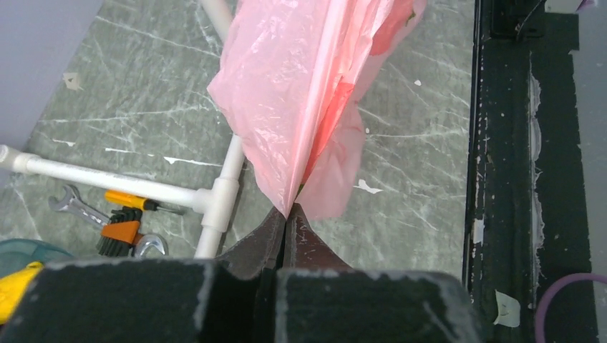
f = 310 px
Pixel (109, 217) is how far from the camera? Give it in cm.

45.2 centimetres.

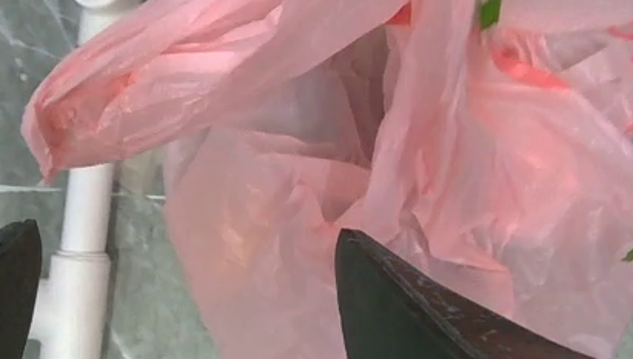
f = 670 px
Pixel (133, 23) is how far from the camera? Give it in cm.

15.1 centimetres.

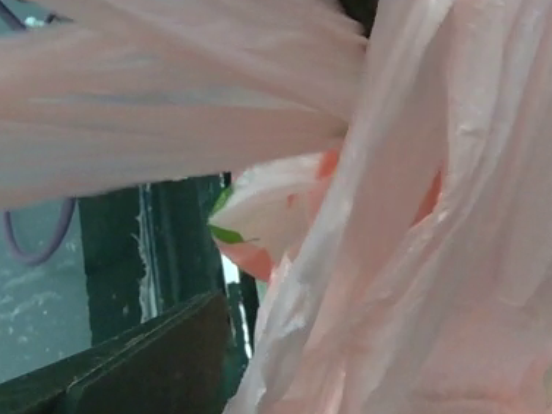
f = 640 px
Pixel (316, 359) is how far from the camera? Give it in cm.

13.0 centimetres.

